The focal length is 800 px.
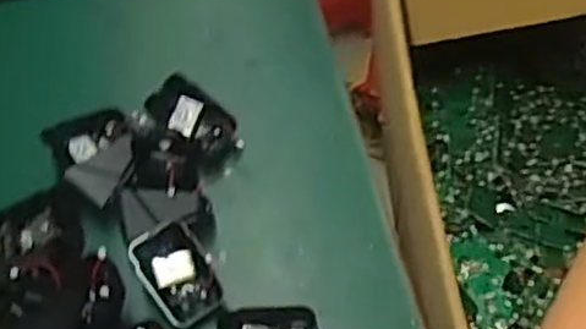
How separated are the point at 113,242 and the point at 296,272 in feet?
0.45

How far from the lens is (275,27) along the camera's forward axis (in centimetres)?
72.4

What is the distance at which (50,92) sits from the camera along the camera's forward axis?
694 mm

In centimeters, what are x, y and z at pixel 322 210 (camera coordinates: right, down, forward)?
(2.3, 3.7, 62.8)

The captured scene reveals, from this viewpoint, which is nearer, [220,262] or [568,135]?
[220,262]

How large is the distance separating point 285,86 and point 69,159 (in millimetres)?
190

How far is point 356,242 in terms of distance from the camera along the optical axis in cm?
60.9

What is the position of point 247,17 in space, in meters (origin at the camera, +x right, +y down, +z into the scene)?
(-0.041, -0.132, 0.722)

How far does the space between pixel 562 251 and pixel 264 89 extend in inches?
11.97

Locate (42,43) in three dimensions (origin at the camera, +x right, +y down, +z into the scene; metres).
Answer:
(-0.222, -0.107, 0.714)

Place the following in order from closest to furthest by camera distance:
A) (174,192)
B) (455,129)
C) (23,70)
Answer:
(174,192), (23,70), (455,129)

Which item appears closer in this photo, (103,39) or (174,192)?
(174,192)

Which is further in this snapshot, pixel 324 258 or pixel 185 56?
pixel 185 56

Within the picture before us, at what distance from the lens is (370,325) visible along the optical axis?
565 millimetres

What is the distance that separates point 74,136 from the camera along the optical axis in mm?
654

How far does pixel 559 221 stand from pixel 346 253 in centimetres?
24.8

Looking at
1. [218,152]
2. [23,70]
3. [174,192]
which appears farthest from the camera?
[23,70]

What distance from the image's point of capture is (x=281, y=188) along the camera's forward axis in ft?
2.10

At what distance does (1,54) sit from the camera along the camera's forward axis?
2.332ft

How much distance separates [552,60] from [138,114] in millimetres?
484

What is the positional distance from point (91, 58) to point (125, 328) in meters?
0.27

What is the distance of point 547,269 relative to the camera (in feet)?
2.30

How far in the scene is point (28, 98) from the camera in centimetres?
69.4
